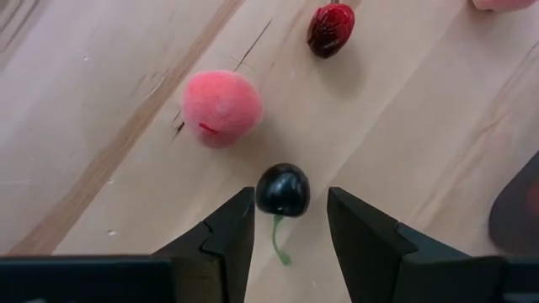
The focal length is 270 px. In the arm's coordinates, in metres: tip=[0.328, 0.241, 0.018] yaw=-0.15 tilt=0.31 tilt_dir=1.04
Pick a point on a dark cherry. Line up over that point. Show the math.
Dark cherry: pixel (283, 189)
Spot straight below the gripper: (291, 195)
Offset right in the picture ≈ -0.003 m
Offset up in the picture ≈ 0.003 m
Picture right, in the arm's axes = (cos(yaw), sin(yaw)) = (cos(-0.15), sin(-0.15)) = (0.989, -0.149)
Picture up, in the arm's axes = (-sin(yaw), cos(yaw)) = (0.149, 0.989)
Move = offset right × picture right + offset up × picture up = -0.003 × (0.989, -0.149) + 0.003 × (0.149, 0.989) = (-0.003, 0.003) m
New position = tip + move = (0.328, 0.241) + (-0.003, 0.003) = (0.325, 0.244) m
Length of the move = √((-0.003)² + 0.003²) = 0.004 m
Already lined up (within 0.02 m)? 0.004 < 0.02, so yes
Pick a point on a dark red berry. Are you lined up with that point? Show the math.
Dark red berry: pixel (331, 29)
Spot straight below the gripper: (291, 195)
Offset right in the picture ≈ 0.018 m
Offset up in the picture ≈ 0.071 m
Picture right, in the arm's axes = (cos(yaw), sin(yaw)) = (cos(-0.15), sin(-0.15)) = (0.989, -0.149)
Picture up, in the arm's axes = (-sin(yaw), cos(yaw)) = (0.149, 0.989)
Move = offset right × picture right + offset up × picture up = 0.018 × (0.989, -0.149) + 0.071 × (0.149, 0.989) = (0.028, 0.068) m
New position = tip + move = (0.328, 0.241) + (0.028, 0.068) = (0.356, 0.309) m
Length of the move = √(0.028² + 0.068²) = 0.074 m
Lined up (within 0.02 m)? 0.074 ≥ 0.02, so no
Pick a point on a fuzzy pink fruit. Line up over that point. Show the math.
Fuzzy pink fruit: pixel (221, 107)
Spot straight below the gripper: (291, 195)
Offset right in the picture ≈ -0.029 m
Offset up in the picture ≈ 0.037 m
Picture right, in the arm's axes = (cos(yaw), sin(yaw)) = (cos(-0.15), sin(-0.15)) = (0.989, -0.149)
Picture up, in the arm's axes = (-sin(yaw), cos(yaw)) = (0.149, 0.989)
Move = offset right × picture right + offset up × picture up = -0.029 × (0.989, -0.149) + 0.037 × (0.149, 0.989) = (-0.023, 0.041) m
New position = tip + move = (0.328, 0.241) + (-0.023, 0.041) = (0.305, 0.282) m
Length of the move = √((-0.023)² + 0.041²) = 0.047 m
Already lined up (within 0.02 m)? 0.047 ≥ 0.02, so no
